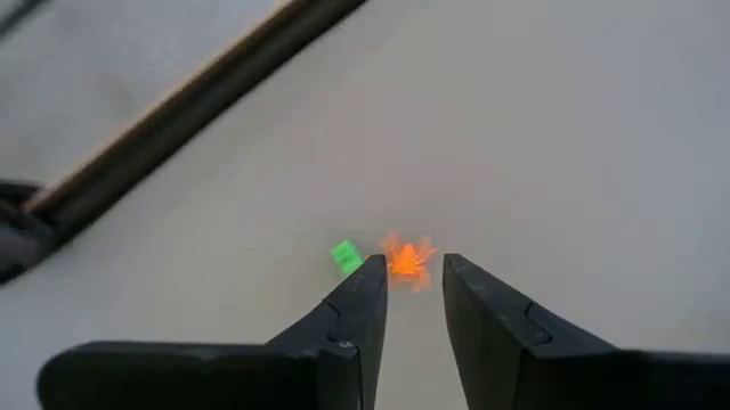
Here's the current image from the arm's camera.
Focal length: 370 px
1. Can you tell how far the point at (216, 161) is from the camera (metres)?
0.212 metres
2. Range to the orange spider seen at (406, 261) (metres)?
0.196 metres
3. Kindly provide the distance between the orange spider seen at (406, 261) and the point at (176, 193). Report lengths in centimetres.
13.8 centimetres
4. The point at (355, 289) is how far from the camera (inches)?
3.2 inches
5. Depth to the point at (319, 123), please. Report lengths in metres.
0.208 metres
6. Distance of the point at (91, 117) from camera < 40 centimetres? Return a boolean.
true
